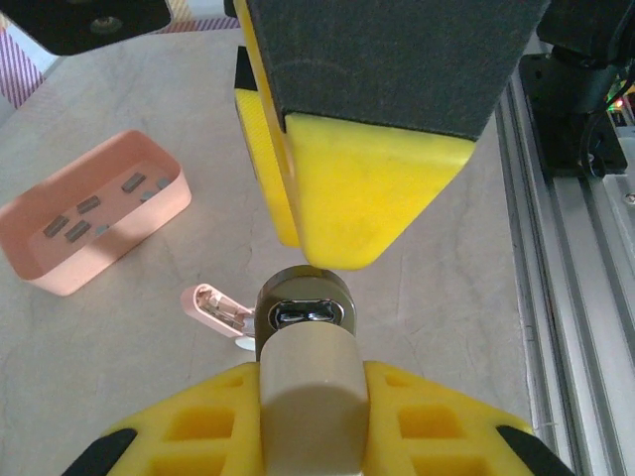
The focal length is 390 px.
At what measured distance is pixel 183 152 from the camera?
48.4cm

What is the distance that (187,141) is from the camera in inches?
19.58

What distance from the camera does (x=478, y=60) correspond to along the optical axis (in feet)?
0.20

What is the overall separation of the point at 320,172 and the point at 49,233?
46.6cm

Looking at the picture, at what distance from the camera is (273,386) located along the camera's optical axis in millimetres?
71

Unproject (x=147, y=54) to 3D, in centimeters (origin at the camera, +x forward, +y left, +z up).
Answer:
(66.0, 28.1, 31.7)

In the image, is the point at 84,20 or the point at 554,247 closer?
the point at 84,20

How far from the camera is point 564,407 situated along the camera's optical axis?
0.26 m

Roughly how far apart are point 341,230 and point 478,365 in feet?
0.83

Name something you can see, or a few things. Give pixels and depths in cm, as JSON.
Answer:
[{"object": "tray", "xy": [119, 254], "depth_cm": 39.4}, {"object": "staples", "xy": [87, 205], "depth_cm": 44.7}, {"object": "pink stapler", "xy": [210, 307], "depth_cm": 28.5}]

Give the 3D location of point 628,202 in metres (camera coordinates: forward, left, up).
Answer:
(0.341, -0.280, 0.032)

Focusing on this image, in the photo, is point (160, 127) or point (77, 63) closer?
point (160, 127)

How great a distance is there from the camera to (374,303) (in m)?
0.33

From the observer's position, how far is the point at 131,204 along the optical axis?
1.449 ft

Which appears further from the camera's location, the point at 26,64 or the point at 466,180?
the point at 26,64

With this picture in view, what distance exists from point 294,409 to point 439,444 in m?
0.03

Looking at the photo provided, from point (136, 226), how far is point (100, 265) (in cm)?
5.2

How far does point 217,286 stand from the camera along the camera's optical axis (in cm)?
36.0
